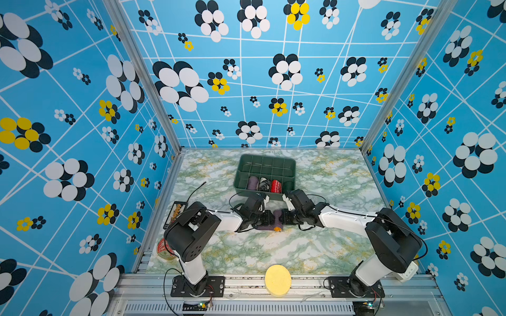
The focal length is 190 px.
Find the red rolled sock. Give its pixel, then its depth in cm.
(276, 185), 98.4 cm
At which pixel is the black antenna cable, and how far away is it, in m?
(204, 183), 1.064 m
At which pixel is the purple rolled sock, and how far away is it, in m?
(253, 180), 0.998 m
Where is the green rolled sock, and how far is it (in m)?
(287, 185), 0.987 m
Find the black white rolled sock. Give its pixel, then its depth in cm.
(264, 184), 97.8 cm
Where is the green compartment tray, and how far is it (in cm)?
(274, 176), 100.8 cm
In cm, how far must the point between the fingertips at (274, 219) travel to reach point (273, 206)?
7.5
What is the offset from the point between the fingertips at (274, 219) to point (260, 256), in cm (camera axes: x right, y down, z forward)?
-6.5, 13.4, -8.9
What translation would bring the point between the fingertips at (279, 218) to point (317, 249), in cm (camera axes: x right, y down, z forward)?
15.6, 11.5, -5.9
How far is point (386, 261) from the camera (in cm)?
47.8
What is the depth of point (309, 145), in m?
1.262
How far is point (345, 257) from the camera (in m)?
0.820
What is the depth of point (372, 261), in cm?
55.3
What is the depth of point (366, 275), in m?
0.607
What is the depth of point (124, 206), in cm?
79.2
